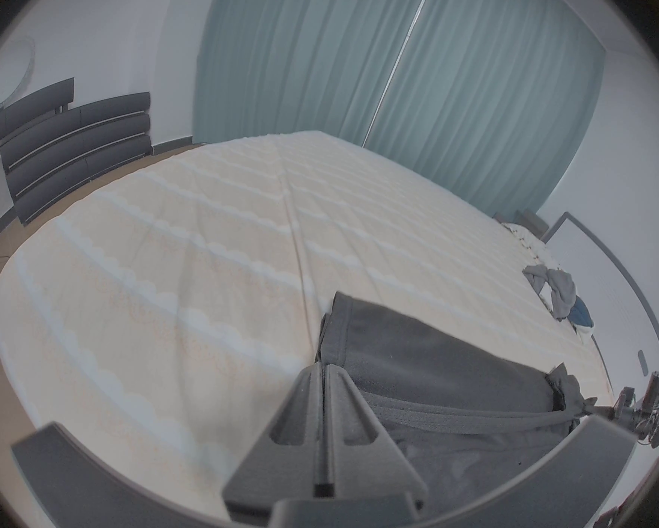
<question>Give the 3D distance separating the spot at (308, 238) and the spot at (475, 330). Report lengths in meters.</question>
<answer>0.266 m</answer>
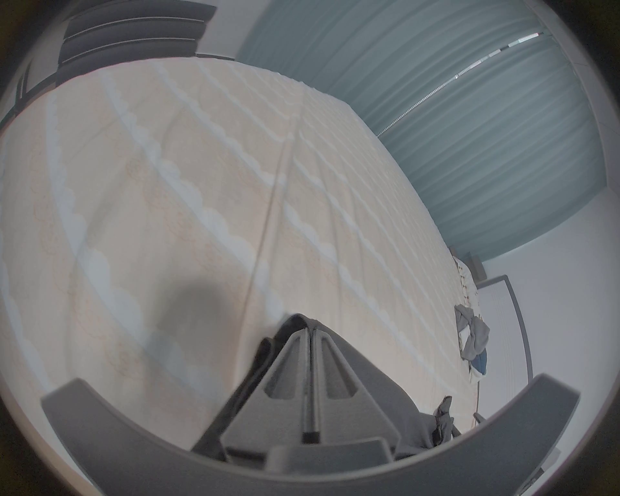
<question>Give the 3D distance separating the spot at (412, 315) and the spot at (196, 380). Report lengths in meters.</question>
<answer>0.306 m</answer>
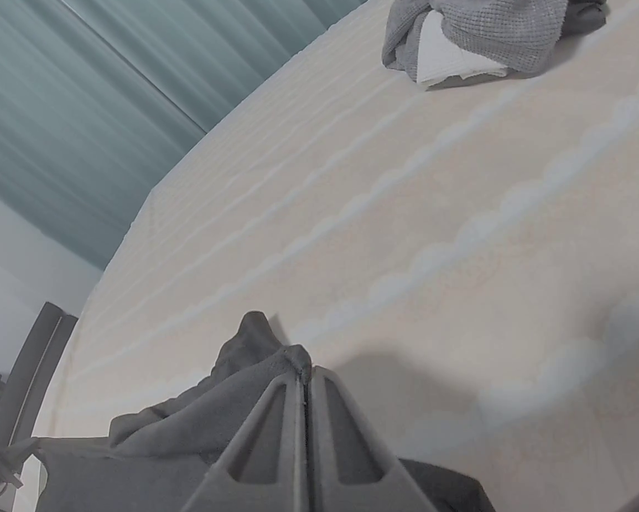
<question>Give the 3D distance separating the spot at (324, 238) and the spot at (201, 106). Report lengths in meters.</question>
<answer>1.399 m</answer>
